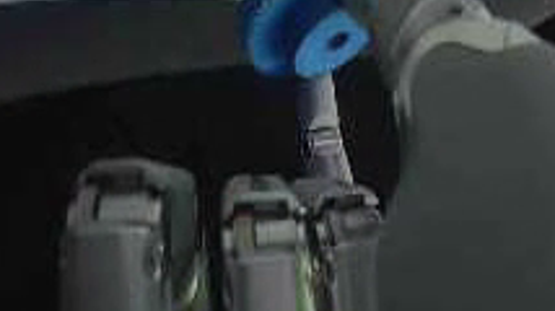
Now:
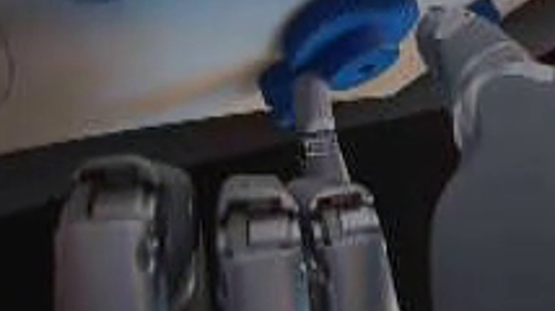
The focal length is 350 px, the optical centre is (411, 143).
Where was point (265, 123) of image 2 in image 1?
hidden
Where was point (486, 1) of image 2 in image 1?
out of view
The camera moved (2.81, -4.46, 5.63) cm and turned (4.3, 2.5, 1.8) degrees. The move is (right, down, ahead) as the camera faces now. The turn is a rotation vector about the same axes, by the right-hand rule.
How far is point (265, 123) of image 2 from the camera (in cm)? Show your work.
In image 1: hidden, so can't triangulate
Estimated depth ≈ 24.7 cm
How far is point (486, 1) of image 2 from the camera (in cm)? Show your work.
In image 1: out of view, so can't triangulate
Estimated depth ≈ 20.0 cm
